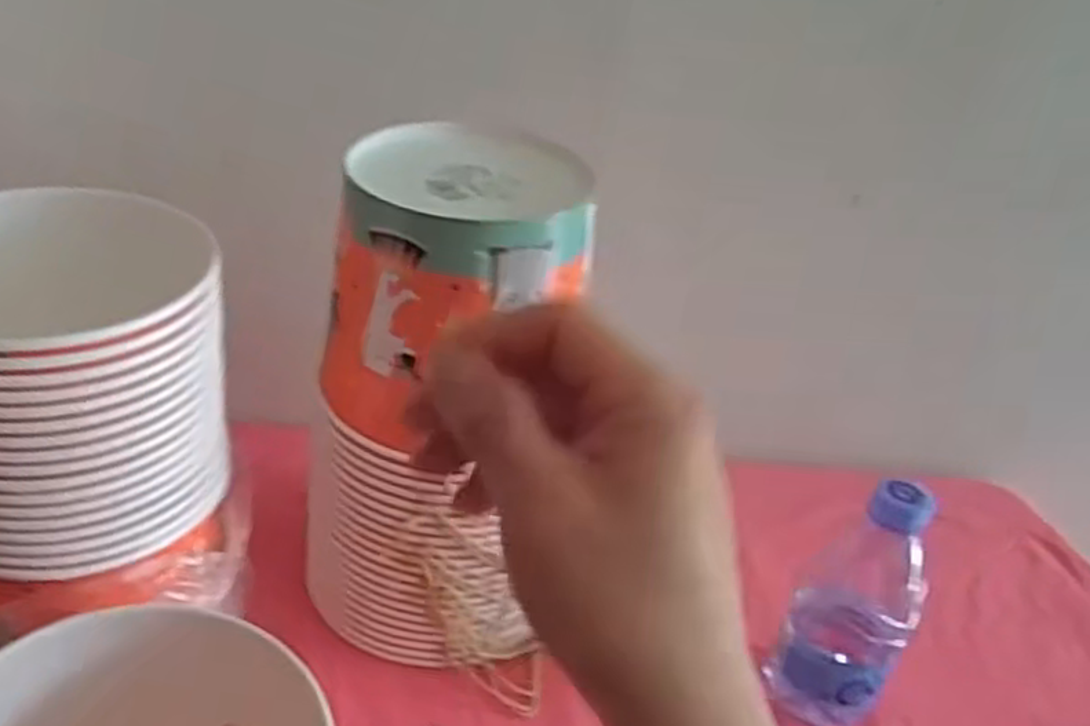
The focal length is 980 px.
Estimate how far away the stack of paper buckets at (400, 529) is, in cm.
56.7
